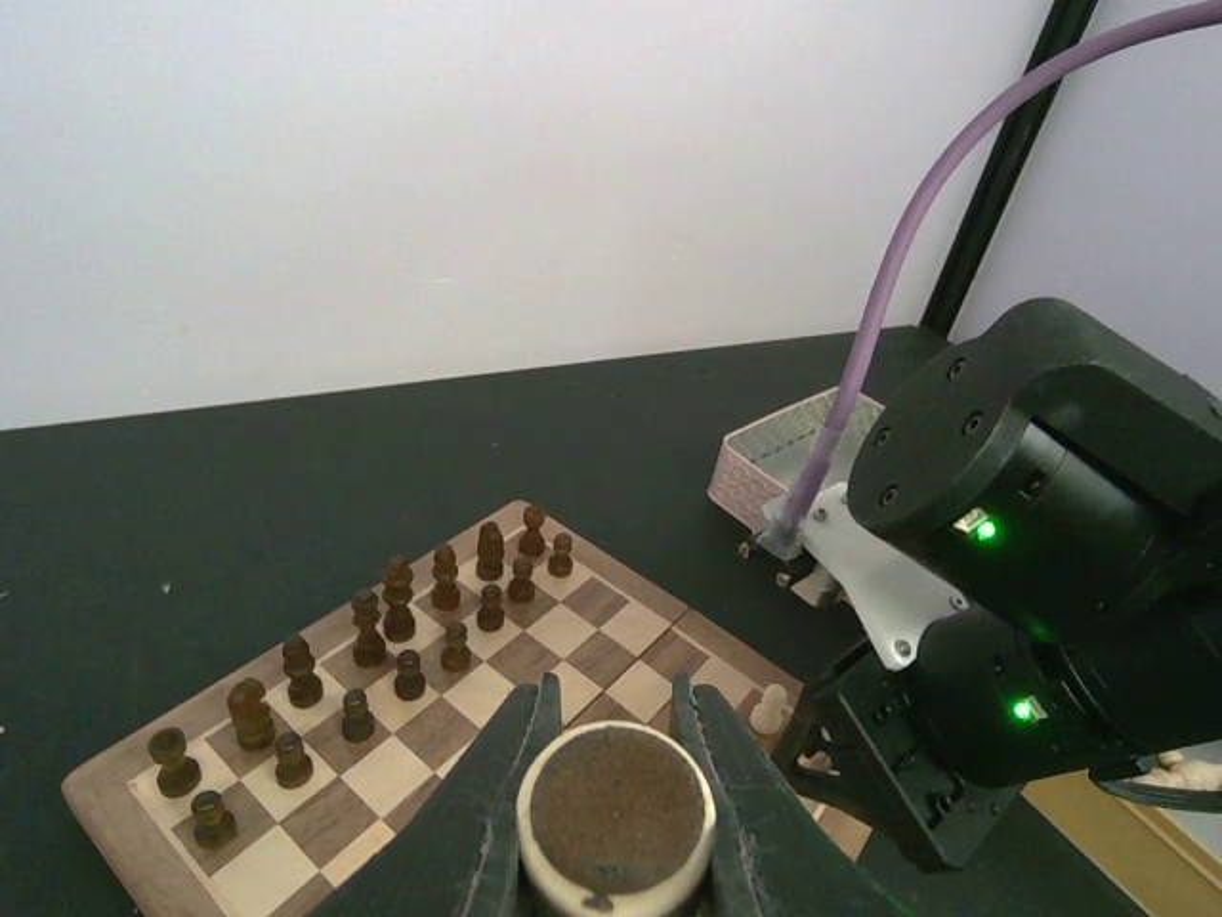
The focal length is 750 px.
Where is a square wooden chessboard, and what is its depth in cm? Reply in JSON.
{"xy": [600, 629], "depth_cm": 43.2}
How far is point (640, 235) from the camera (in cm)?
70.6
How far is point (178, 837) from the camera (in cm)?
31.0
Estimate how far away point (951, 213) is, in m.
0.87
